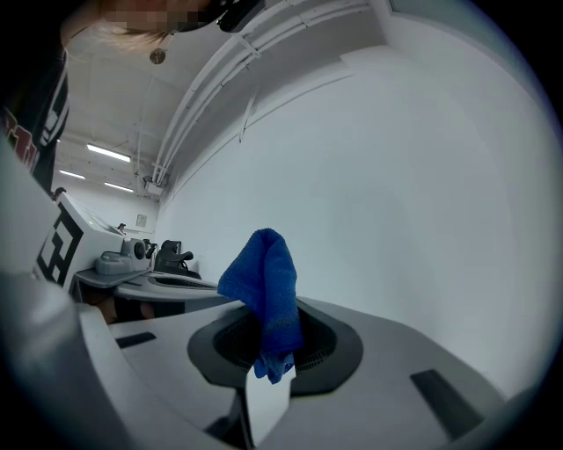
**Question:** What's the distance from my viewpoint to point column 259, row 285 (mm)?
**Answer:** About 92mm from the camera.

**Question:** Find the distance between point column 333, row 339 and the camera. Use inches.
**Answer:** That's 2.0in.

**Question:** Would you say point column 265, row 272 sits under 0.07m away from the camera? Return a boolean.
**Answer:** False

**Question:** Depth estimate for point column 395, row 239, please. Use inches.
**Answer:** 12.0in or so.

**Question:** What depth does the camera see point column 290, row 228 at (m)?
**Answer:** Maybe 0.519m.

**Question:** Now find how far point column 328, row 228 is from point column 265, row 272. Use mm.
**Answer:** ~378mm

